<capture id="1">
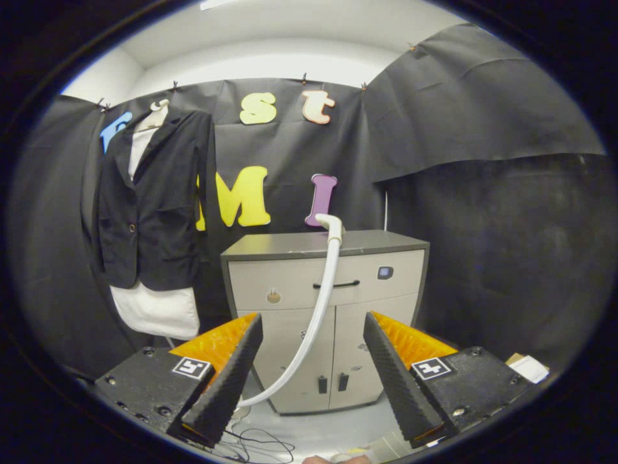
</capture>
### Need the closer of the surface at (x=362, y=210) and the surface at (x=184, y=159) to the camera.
the surface at (x=184, y=159)

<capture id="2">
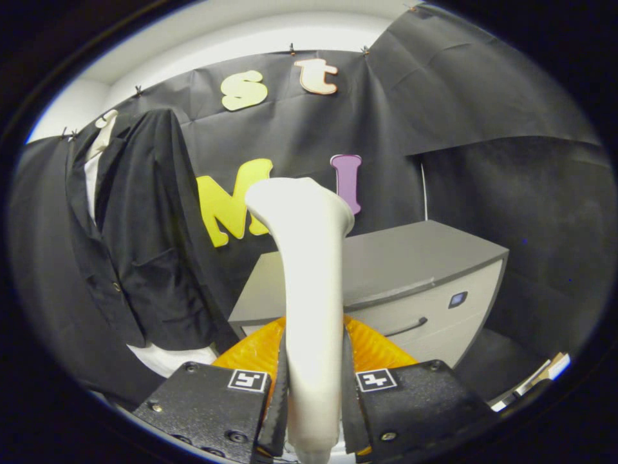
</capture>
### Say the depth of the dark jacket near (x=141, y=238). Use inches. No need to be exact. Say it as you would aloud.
twelve inches

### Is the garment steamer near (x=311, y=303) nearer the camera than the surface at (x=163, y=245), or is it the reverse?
the garment steamer near (x=311, y=303)

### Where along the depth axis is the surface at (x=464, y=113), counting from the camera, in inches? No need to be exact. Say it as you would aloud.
fourteen inches

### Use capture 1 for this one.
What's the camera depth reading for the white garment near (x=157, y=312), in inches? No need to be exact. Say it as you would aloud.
sixteen inches

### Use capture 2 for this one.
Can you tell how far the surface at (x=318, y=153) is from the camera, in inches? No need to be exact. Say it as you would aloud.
thirty inches

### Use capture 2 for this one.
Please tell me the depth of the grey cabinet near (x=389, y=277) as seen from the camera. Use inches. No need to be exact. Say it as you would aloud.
thirteen inches

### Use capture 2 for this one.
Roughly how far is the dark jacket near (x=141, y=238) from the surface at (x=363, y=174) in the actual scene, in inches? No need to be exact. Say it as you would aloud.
thirty-one inches

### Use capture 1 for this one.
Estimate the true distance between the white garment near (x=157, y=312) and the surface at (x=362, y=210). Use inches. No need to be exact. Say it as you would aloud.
forty inches

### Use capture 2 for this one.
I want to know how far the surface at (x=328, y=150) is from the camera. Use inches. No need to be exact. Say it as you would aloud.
thirty inches

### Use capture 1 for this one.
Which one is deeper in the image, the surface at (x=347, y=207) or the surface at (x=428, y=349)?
the surface at (x=347, y=207)

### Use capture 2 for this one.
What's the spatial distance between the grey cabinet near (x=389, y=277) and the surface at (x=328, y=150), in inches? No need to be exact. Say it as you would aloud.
twenty-five inches

